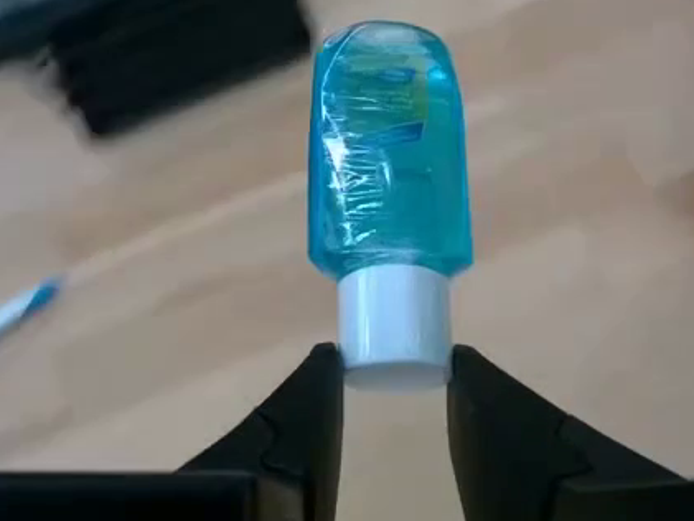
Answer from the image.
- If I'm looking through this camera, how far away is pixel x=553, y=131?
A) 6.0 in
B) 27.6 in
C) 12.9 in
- C)
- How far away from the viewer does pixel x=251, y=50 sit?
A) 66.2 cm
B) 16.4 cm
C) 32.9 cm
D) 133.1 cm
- C)
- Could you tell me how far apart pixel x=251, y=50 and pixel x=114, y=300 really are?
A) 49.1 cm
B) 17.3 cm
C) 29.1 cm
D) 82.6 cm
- B)
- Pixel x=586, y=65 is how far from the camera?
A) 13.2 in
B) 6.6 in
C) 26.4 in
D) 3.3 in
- A)
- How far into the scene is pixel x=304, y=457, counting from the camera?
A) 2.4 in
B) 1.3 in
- A)
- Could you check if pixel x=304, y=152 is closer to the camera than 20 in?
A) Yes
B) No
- A)
